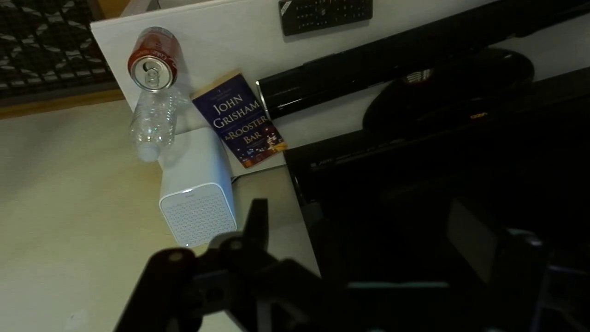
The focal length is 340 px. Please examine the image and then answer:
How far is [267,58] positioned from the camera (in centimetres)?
61.9

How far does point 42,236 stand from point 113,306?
27.2 cm

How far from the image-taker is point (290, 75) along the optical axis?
0.608m

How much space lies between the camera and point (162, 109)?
536 millimetres

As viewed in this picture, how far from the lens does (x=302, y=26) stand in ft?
1.889

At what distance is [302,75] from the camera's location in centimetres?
60.6

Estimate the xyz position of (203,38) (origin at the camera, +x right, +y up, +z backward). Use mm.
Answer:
(-159, 218, -571)

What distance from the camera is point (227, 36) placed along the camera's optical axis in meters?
0.578

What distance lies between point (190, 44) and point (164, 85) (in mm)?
123

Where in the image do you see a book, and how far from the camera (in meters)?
[242,119], 0.657 meters

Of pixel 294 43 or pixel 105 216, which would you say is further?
pixel 105 216

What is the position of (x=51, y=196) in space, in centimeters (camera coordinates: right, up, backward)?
(-60.3, -7.3, -83.1)

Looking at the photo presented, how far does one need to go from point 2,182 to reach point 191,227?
66.8cm

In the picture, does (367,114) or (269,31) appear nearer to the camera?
(269,31)

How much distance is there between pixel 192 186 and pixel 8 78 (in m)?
0.837

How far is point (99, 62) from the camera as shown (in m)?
0.995

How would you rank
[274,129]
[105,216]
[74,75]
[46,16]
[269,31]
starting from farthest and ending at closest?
[74,75]
[46,16]
[105,216]
[274,129]
[269,31]

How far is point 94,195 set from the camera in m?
0.820
